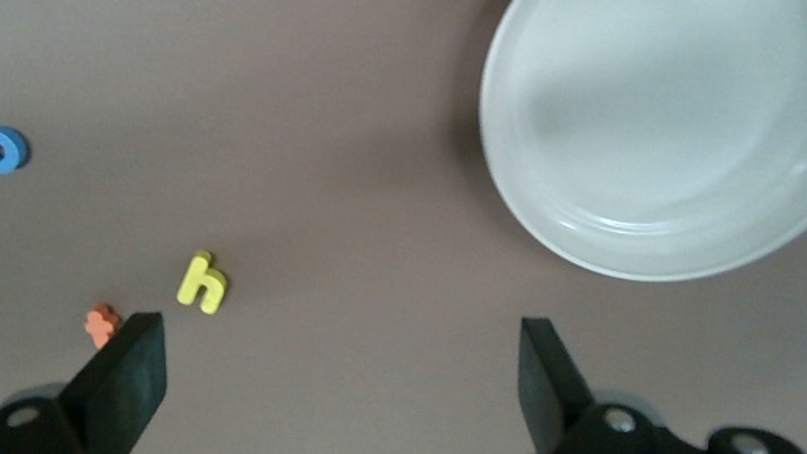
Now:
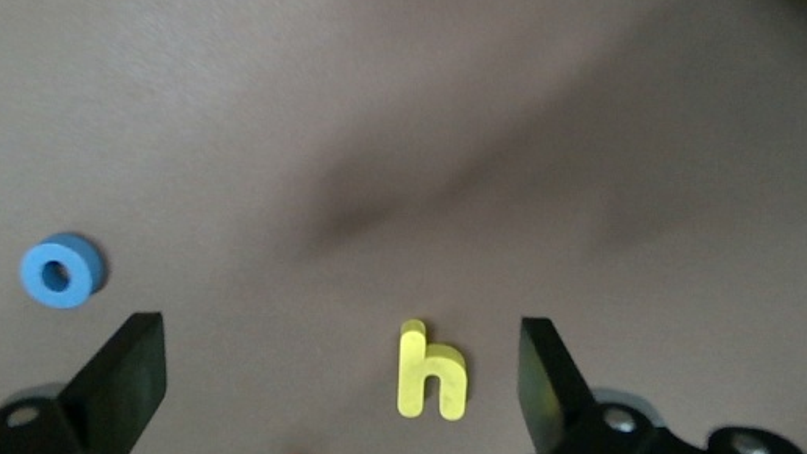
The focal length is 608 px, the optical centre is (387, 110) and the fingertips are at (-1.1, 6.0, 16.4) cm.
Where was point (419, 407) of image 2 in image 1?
[190, 300]
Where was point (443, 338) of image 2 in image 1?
[218, 266]
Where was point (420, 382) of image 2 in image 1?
[195, 287]
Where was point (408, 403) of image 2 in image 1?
[184, 295]
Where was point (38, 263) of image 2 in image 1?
out of view
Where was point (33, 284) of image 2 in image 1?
out of view
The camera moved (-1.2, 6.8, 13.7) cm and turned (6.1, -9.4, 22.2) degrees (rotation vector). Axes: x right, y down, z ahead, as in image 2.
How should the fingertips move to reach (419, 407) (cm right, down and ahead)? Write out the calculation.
Match in image 1: (190, 300)
Lens distortion: small
With the camera's turn undone = (190, 300) rotated by (-6.1, 9.4, -22.2) degrees = (386, 409)
Disparity in x = 386 − 419 = -33 px
Pixels from centre = 386 − 387 = -1 px
Depth = (focal length × move right − pixels from centre × move ahead) ÷ disparity = (608 × (-1.2) − (-1) × 13.7) ÷ (-33) = (-729.6 − (-13.7)) ÷ (-33) = -715.9 ÷ (-33) = 21.7 cm
Right of the camera = (x − centre x) × depth ÷ focal length = (419 − 387) × 21.7 ÷ 608 = 1.1 cm
Down from the camera = (y − centre y) × depth ÷ focal length = (407 − 110) × 21.7 ÷ 608 = 10.6 cm
Offset = (right, down, depth) − fingertips = (1.1, 10.6, 21.7) − (-1.1, 6.0, 16.4) = (2.2, 4.6, 5.3) cm
Would closing now pinch that exact spot? no
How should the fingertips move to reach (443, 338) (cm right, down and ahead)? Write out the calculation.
Match in image 1: (218, 266)
Lens distortion: small
With the camera's turn undone = (218, 266) rotated by (-6.1, 9.4, -22.2) degrees = (399, 366)
Disparity in x = 399 − 443 = -44 px
Pixels from centre = 399 − 387 = 12 px
Depth = (focal length × move right − pixels from centre × move ahead) ÷ disparity = (608 × (-1.2) − 12 × 13.7) ÷ (-44) = (-729.6 − 164.4) ÷ (-44) = -894 ÷ (-44) = 20.3 cm
Right of the camera = (x − centre x) × depth ÷ focal length = (443 − 387) × 20.3 ÷ 608 = 1.9 cm
Down from the camera = (y − centre y) × depth ÷ focal length = (338 − 110) × 20.3 ÷ 608 = 7.6 cm
Offset = (right, down, depth) − fingertips = (1.9, 7.6, 20.3) − (-1.1, 6.0, 16.4) = (3.0, 1.6, 3.9) cm
Would closing now pinch that exact spot? no
